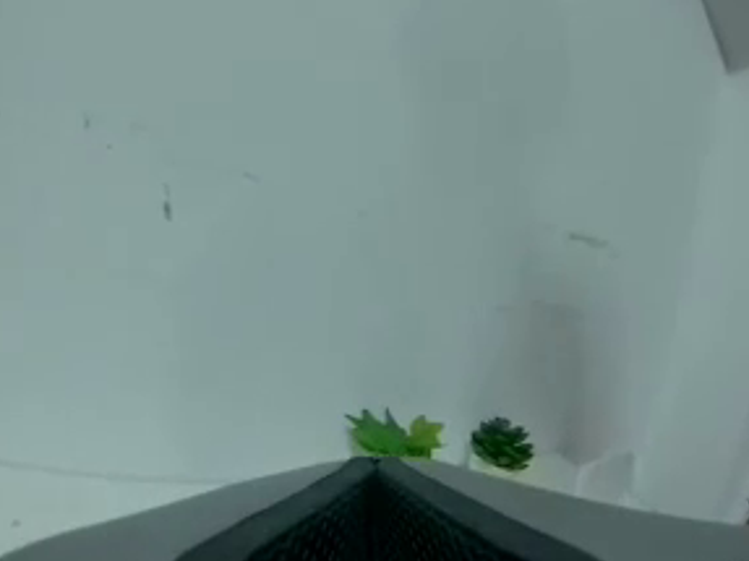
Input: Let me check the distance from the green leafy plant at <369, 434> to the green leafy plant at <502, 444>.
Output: Roughly 5.9 inches.
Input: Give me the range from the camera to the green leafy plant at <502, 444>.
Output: Roughly 15.0 inches.
